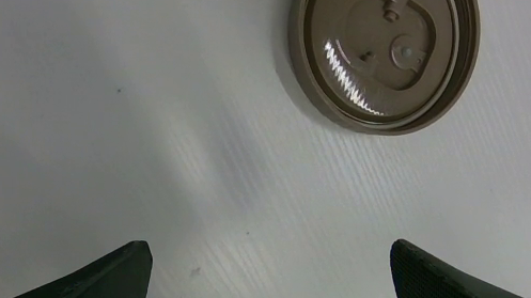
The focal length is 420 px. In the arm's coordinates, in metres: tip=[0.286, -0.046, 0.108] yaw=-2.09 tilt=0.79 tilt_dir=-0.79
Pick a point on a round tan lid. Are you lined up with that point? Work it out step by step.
Round tan lid: pixel (385, 18)
Spot straight below the gripper: (225, 214)
Offset right in the image ~ 0.095 m
Offset up in the image ~ 0.113 m
Image right, in the arm's axes = (cos(yaw), sin(yaw)) = (cos(-2.09), sin(-2.09)) = (-0.496, -0.868)
Image up, in the arm's axes = (-sin(yaw), cos(yaw)) = (0.868, -0.496)
Move = offset right * image right + offset up * image up = 0.095 * (-0.496, -0.868) + 0.113 * (0.868, -0.496) = (0.051, -0.139) m
Goal = tip + move = (0.286, -0.046) + (0.051, -0.139) = (0.337, -0.185) m
Length of the move = sqrt(0.051**2 + (-0.139)**2) = 0.148 m
Lined up (within 0.02 m)? 0.148 >= 0.02, so no
